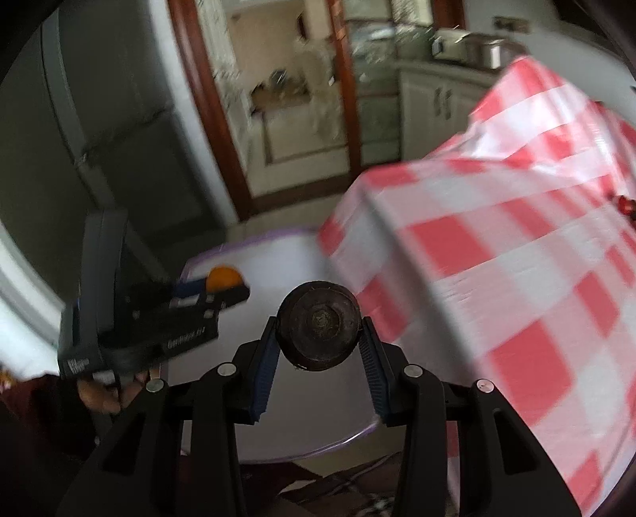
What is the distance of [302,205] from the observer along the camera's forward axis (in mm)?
1500

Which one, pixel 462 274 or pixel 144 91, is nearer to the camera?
pixel 462 274

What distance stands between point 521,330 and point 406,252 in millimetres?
104

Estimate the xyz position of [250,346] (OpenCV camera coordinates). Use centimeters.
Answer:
(-2.8, 3.4, 9.4)

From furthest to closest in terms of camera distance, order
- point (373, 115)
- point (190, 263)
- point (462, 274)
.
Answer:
1. point (373, 115)
2. point (190, 263)
3. point (462, 274)

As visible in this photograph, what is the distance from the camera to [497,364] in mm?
104

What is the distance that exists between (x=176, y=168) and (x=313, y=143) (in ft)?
4.926

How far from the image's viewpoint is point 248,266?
423 millimetres

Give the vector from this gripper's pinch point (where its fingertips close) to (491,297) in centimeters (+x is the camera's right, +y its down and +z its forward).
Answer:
(11.4, -1.5, 0.4)

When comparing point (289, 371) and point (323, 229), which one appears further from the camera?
point (289, 371)

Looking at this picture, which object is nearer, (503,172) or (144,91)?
(503,172)

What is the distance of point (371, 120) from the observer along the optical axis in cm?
129.8

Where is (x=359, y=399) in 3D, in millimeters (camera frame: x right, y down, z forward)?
(54, 187, 299)

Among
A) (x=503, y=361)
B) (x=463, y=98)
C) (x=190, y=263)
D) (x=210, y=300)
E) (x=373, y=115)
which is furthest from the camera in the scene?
(x=373, y=115)

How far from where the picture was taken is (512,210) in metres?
0.186

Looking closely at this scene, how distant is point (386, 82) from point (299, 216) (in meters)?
0.994

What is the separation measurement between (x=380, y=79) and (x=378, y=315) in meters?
1.481

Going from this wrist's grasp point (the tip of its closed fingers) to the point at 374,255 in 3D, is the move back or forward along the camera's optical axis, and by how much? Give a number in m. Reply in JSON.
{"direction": "forward", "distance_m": 0.089}

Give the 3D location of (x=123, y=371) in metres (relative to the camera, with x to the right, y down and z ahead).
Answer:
(-0.119, 0.064, 0.102)

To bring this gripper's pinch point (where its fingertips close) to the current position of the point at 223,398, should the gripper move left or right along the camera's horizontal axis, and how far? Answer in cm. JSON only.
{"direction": "left", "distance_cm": 3.1}

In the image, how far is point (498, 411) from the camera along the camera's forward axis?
5.0cm

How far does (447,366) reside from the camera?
135 millimetres

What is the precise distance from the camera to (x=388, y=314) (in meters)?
0.201

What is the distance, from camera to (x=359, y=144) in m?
1.382

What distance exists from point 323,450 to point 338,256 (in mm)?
195

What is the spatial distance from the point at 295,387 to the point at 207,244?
1.322m

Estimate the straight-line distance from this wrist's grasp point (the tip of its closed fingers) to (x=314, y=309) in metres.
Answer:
0.025
